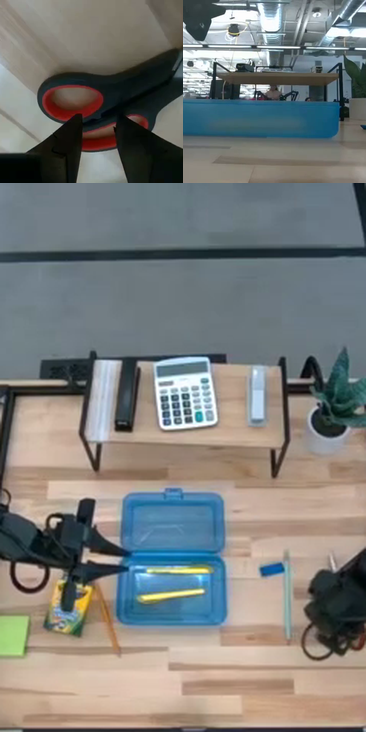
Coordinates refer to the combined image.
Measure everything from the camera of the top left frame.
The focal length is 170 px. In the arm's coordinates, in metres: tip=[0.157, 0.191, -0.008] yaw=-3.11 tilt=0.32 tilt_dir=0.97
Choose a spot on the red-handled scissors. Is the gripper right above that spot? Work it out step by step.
Red-handled scissors: at (124, 109)
Going straight down, the gripper lands at: (100, 120)
Offset right in the image ≈ 0.013 m
Offset up in the image ≈ 0.014 m
Image right, in the arm's axes = (cos(yaw), sin(yaw)) = (cos(-3.11), sin(-3.11)) = (-1.000, -0.032)
Image up, in the arm's axes = (-sin(yaw), cos(yaw)) = (0.032, -1.000)
Move = offset right × image right + offset up × image up = 0.013 × (-1.000, -0.032) + 0.014 × (0.032, -1.000) = (-0.013, -0.014) m
Goal = tip + move = (0.157, 0.191) + (-0.013, -0.014) = (0.144, 0.177) m
Distance to move = √((-0.013)² + (-0.014)²) = 0.019 m
Lined up (within 0.02 m)? 0.019 < 0.02, so yes
